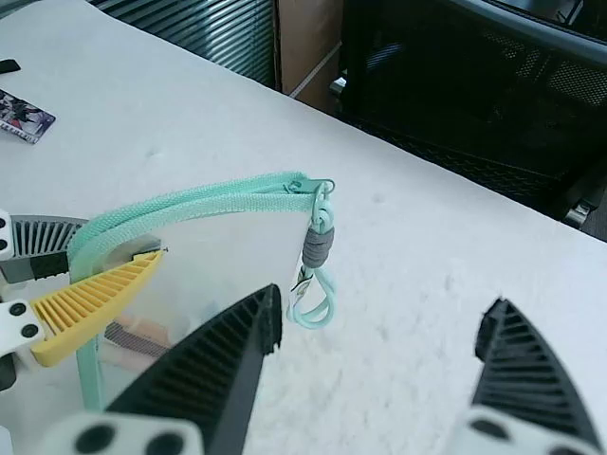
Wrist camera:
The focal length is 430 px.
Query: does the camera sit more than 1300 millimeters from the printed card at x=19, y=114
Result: no
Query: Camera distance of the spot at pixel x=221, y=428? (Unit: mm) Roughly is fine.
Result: 83 millimeters
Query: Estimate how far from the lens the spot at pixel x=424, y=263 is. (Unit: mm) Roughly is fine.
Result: 472 millimeters
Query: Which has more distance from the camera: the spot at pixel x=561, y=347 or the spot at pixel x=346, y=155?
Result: the spot at pixel x=346, y=155
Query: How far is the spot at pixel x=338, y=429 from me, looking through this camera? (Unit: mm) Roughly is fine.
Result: 355 millimeters
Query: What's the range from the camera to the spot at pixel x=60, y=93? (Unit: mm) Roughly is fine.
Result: 573 millimeters
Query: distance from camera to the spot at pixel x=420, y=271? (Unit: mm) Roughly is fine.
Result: 464 millimeters
